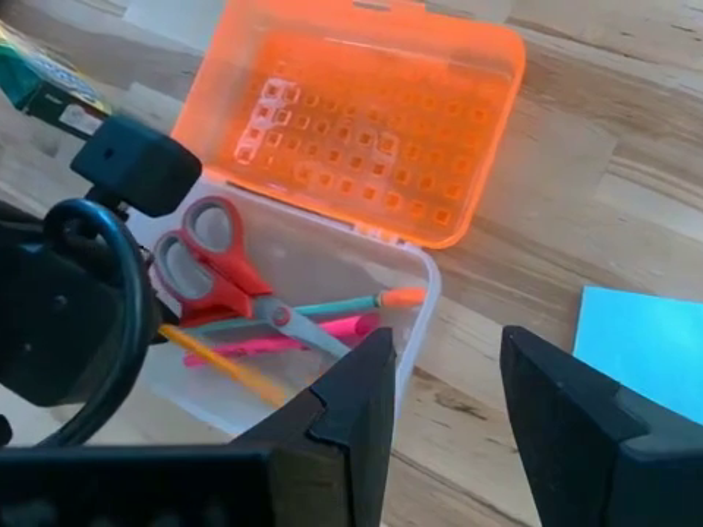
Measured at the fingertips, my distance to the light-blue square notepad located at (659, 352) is 0.18 m.
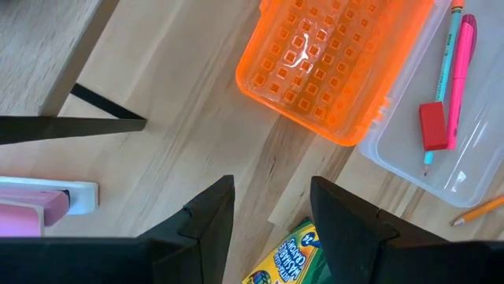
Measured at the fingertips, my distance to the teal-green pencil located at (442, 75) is 0.27 m.
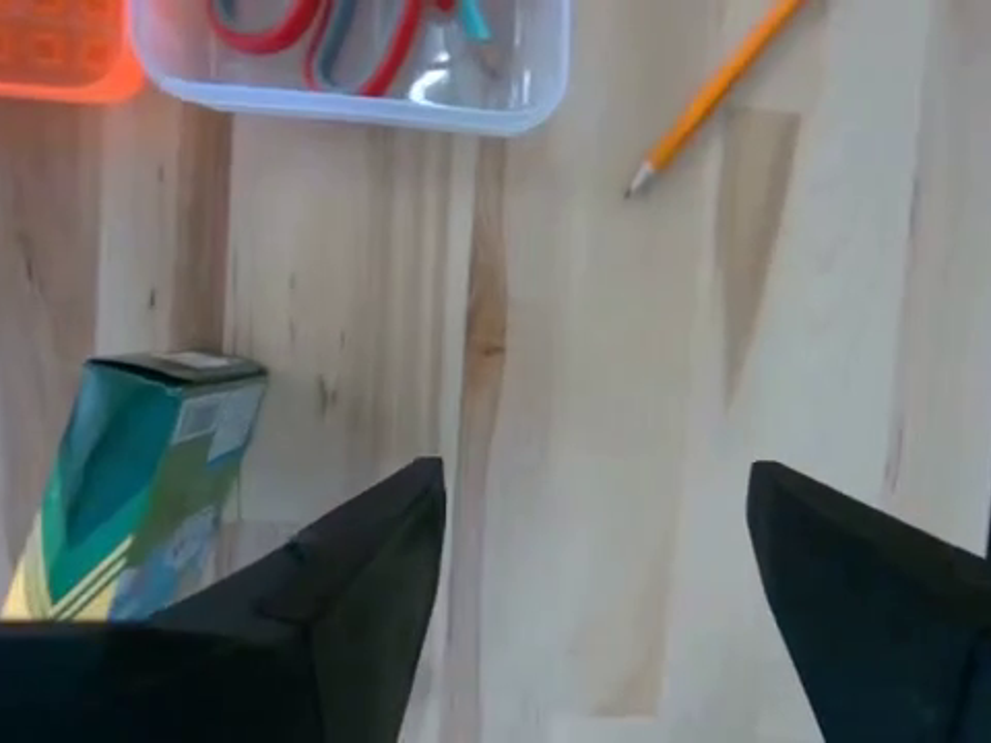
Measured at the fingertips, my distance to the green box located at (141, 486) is 0.14 m.
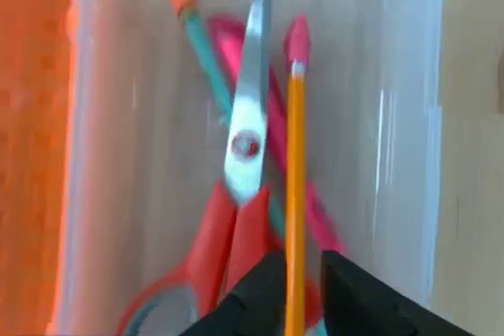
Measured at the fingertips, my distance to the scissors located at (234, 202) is 0.04 m.
